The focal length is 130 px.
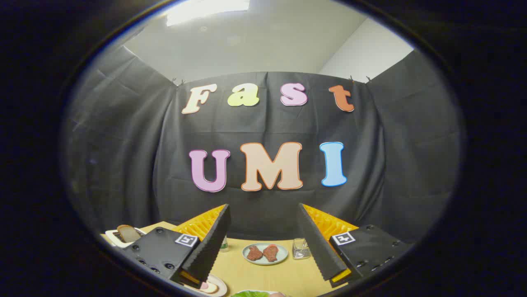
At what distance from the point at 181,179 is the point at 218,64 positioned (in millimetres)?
1923

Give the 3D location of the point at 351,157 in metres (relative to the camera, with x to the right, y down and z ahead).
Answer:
(0.533, 0.026, 0.735)

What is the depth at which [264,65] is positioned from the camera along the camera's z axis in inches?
65.95

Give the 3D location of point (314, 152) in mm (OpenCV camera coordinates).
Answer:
(272, -6, 756)

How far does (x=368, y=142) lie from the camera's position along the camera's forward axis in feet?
2.325

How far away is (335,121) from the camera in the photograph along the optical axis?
2.570 feet

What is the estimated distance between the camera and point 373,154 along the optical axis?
27.42 inches

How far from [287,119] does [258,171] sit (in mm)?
402

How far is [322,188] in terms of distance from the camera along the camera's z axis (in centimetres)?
71.5

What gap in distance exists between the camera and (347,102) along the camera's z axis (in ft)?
2.646

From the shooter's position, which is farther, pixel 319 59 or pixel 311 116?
pixel 319 59

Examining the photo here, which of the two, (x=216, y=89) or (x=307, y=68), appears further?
(x=307, y=68)

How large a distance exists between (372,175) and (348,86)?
83.0 cm

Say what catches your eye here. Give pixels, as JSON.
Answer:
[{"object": "wooden table", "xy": [283, 276]}, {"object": "brown bread slice", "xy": [128, 232]}, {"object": "pale plate", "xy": [283, 257]}, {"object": "small bottle", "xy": [223, 244]}, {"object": "round plate", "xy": [223, 287]}, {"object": "leafy greens", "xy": [252, 293]}]

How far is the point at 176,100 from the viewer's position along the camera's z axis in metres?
0.900

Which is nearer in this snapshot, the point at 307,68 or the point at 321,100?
the point at 321,100

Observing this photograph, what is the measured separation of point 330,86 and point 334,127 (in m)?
0.420

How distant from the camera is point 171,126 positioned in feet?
2.799
